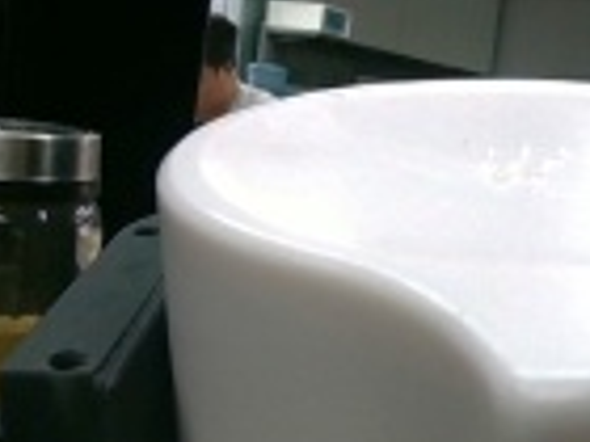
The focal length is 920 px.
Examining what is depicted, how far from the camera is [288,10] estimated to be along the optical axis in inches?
193.82

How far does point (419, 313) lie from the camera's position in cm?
5.4

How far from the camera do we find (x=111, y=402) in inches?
2.91

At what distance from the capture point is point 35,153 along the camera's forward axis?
288mm

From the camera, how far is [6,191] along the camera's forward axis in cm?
28.6

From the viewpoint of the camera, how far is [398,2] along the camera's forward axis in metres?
5.433

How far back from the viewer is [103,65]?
1508mm

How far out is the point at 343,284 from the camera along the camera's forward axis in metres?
0.057

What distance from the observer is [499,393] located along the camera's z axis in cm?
4.9
